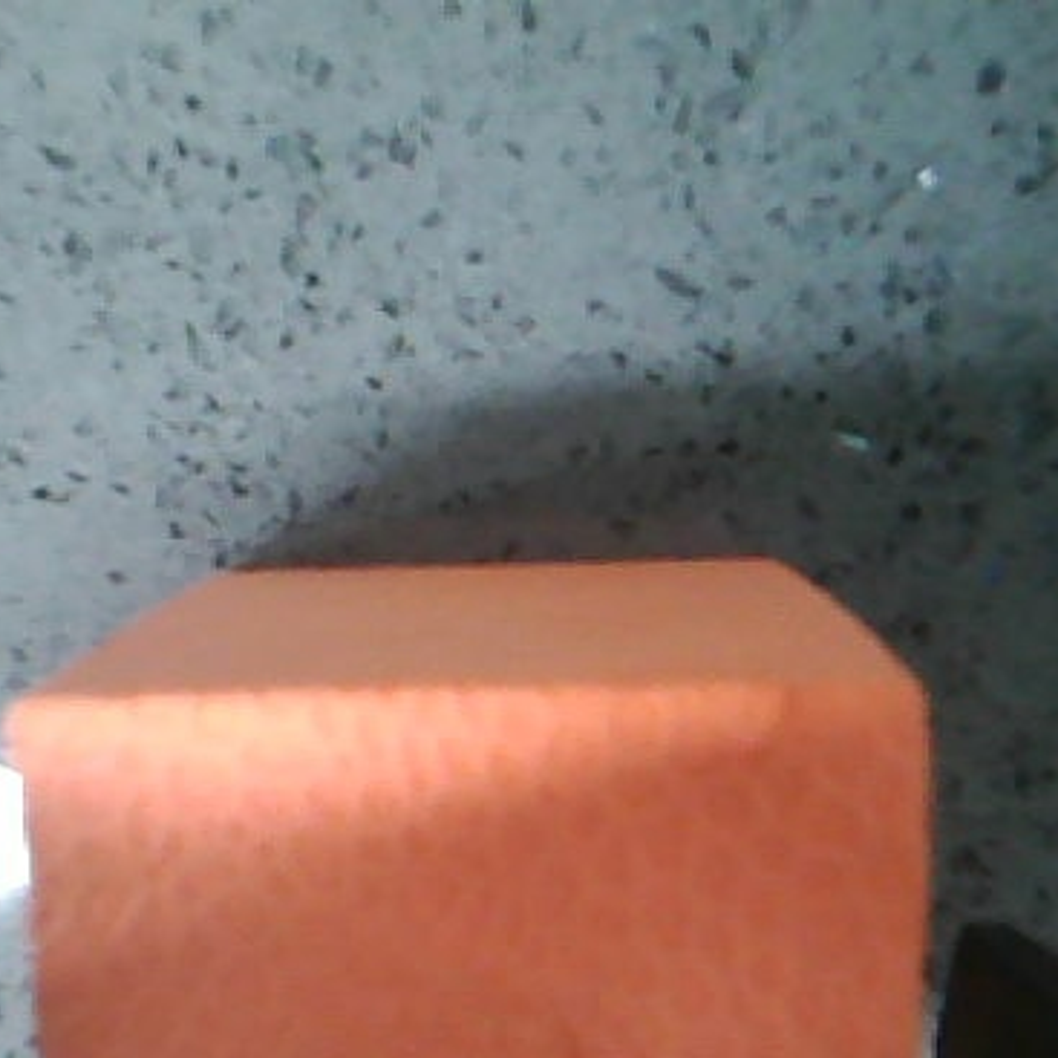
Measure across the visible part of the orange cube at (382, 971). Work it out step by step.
True size: about 5.9 cm
Edges: (38, 971), (921, 971)
Apparent size = 921 - 38 = 883 px
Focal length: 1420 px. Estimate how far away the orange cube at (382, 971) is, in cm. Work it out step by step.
Depth = focal length * true size / apparent size = 1420 * 5.9 / 883 = 9.5 cm
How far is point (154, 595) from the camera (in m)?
0.156
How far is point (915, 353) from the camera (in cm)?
14.7
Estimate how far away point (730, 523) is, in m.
0.151
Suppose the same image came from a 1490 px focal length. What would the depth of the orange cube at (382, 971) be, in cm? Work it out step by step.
Depth = focal length * true size / apparent size = 1490 * 5.9 / 883 = 10.0 cm
